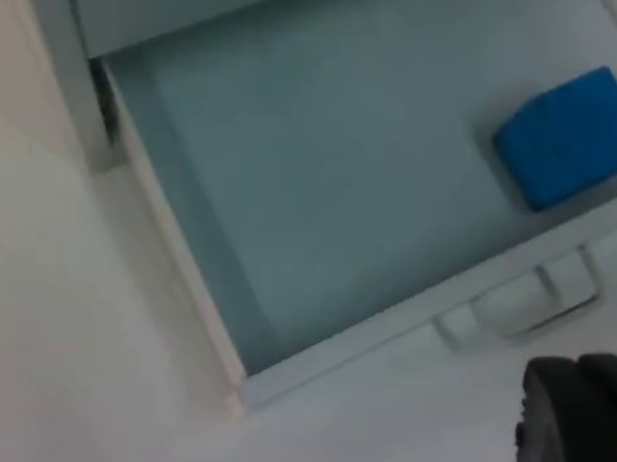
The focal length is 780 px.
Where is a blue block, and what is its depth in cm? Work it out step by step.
Position in the image: (577, 133)
Opposite edges: (544, 94), (597, 182)
Size in the image = √((597 - 544)² + (182 - 94)²) = 103 px
True size ≈ 5.2 cm
Distance = focal length × true size / size in the image = 780 × 5.2 / 103 = 39.4 cm
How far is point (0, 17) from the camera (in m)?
0.49
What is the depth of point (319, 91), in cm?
46.8
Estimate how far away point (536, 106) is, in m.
0.41
